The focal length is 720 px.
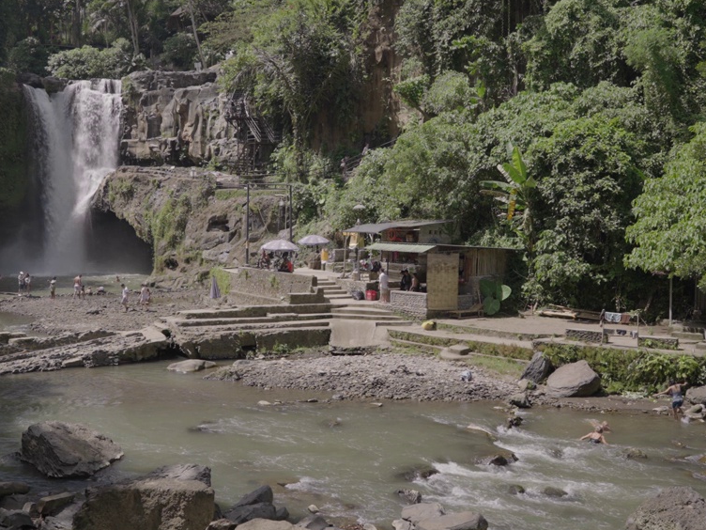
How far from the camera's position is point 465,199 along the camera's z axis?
82.5 feet

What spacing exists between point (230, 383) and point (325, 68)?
21886mm

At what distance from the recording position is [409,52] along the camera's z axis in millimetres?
32106

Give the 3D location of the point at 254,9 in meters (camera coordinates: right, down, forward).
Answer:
(-5.66, -14.68, 40.67)

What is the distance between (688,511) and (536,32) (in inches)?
822

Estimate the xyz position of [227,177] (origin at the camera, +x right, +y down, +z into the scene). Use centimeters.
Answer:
(-677, -473, 3814)

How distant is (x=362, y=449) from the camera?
13.1m

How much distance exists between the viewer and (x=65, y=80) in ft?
138

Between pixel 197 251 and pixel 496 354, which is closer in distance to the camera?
pixel 496 354

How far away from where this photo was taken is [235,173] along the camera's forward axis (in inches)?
1549

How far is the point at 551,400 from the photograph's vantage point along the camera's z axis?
16591 millimetres

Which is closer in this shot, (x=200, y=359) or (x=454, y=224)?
(x=200, y=359)

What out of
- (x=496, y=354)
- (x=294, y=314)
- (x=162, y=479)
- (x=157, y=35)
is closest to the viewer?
(x=162, y=479)

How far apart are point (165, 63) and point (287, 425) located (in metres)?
42.3

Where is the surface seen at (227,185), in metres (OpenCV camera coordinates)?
(-6.47, -4.08, 36.46)

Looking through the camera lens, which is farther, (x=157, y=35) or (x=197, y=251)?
(x=157, y=35)

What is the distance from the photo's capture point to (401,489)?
11.2 metres

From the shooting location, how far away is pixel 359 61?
114ft

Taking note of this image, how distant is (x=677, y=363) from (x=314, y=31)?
79.9 feet

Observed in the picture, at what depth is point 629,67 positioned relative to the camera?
25.0 metres

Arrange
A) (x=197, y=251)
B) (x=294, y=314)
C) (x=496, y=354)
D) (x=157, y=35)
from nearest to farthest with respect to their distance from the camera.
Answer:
1. (x=496, y=354)
2. (x=294, y=314)
3. (x=197, y=251)
4. (x=157, y=35)

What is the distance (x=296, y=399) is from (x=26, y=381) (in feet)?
23.0

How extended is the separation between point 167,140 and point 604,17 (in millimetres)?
25494
